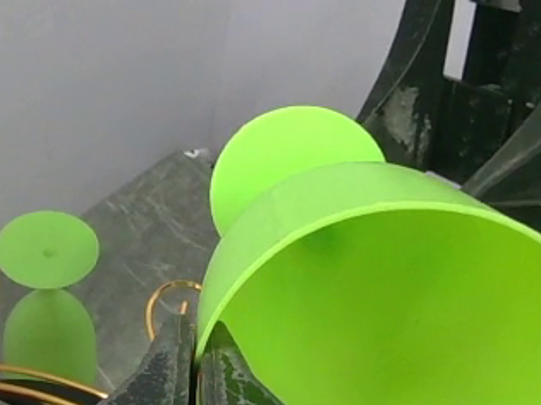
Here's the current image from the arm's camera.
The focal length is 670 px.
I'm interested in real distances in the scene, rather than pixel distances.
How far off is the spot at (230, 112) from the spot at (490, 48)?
Measured point to point, the spot at (490, 48) and the spot at (230, 112) are 27.8 inches apart.
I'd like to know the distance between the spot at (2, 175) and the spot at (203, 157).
The Euclidean distance from the spot at (2, 175) to the spot at (203, 157) measures 14.9 inches.
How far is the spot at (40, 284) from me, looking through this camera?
From the viewpoint of this photo, the spot at (40, 284) is 18.1 inches away.
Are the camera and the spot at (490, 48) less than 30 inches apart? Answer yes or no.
Yes.
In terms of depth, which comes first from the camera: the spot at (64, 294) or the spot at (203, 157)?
Between the spot at (64, 294) and the spot at (203, 157), the lens is nearest to the spot at (64, 294).
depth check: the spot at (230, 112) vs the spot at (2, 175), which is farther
Of the spot at (230, 112) and the spot at (2, 175), the more distant from the viewpoint is the spot at (230, 112).
